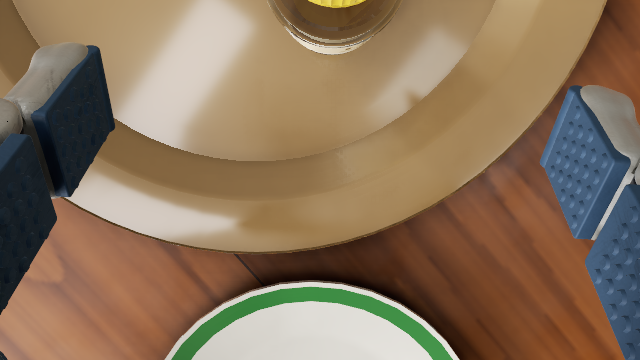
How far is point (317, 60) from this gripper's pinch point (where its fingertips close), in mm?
166

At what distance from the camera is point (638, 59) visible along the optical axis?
30.2 cm

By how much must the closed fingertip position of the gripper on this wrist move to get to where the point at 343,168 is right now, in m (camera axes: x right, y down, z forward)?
(0.010, 0.012, 0.163)

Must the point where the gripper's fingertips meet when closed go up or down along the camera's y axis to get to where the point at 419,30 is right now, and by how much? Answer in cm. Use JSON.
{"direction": "up", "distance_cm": 5.8}

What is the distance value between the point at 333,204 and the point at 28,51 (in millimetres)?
174

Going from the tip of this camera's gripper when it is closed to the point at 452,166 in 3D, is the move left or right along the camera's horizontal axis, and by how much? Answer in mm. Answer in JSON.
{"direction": "right", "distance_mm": 64}

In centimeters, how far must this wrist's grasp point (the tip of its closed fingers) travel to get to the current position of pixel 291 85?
16.6

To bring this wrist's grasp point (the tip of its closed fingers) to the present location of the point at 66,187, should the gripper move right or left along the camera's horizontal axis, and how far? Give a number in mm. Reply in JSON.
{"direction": "left", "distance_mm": 56}

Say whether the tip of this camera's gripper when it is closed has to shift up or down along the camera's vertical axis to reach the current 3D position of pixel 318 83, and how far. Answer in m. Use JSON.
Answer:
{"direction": "up", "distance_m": 0.032}

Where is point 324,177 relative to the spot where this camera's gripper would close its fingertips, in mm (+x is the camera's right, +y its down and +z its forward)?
(0, 17, 163)

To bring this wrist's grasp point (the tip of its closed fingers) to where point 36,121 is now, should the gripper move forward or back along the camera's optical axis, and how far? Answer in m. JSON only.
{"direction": "back", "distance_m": 0.028}

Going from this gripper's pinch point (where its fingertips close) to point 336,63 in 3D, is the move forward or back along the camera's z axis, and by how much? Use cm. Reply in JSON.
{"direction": "forward", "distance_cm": 16.0}

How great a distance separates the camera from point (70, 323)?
0.33 m

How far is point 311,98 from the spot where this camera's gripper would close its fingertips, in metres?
0.17

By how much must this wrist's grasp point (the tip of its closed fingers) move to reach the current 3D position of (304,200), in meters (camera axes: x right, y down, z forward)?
(-0.011, 0.029, 0.161)

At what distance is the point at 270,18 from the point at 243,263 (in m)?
0.13

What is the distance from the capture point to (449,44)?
0.30m

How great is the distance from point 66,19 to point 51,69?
0.655ft

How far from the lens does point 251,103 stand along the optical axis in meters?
0.30

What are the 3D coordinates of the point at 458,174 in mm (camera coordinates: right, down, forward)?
(70, -3, 293)
